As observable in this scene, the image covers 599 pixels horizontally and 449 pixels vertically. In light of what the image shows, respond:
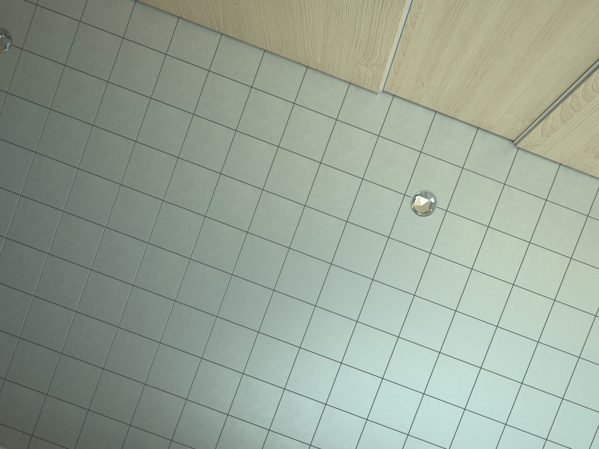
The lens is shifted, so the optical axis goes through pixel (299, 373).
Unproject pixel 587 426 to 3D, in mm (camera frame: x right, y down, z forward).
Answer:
(2118, 392, 3654)

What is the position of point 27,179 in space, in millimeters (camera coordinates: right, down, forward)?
(-1947, -1387, 3561)

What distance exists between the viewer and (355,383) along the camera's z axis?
364 cm

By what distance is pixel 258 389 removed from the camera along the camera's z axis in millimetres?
3634

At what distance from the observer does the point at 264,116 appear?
3545mm

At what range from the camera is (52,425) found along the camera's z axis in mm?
3642

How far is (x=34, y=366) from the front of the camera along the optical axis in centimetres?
362

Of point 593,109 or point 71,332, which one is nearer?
point 593,109

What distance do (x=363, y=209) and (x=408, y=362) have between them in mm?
1156

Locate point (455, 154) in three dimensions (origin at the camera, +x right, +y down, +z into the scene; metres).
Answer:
(1.12, -1.57, 3.56)

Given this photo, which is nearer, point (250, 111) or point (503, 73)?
point (503, 73)

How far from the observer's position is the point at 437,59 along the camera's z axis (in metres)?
2.99

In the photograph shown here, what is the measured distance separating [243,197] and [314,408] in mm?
1609

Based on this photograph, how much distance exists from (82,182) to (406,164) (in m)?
2.32

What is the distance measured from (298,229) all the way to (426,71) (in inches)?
50.0

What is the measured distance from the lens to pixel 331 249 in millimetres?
3590

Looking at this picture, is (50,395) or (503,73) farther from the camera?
(50,395)

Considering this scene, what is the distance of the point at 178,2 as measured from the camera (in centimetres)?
333

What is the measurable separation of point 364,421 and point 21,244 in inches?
110

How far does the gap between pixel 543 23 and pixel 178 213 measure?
7.96ft

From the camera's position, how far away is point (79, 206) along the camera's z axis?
3.57 m
